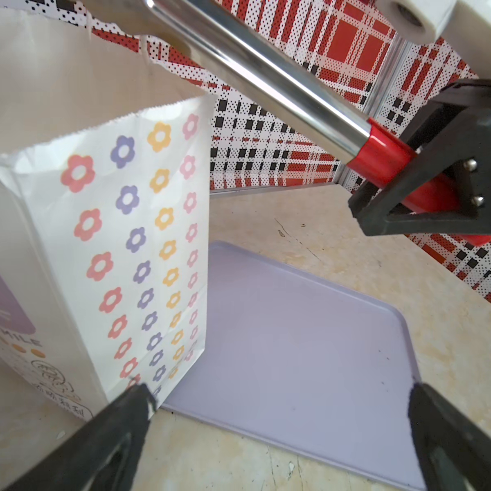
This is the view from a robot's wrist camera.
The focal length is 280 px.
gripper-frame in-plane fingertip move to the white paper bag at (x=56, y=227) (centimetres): left by 8.3; up by 4.6
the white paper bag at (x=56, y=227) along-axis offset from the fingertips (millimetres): 35
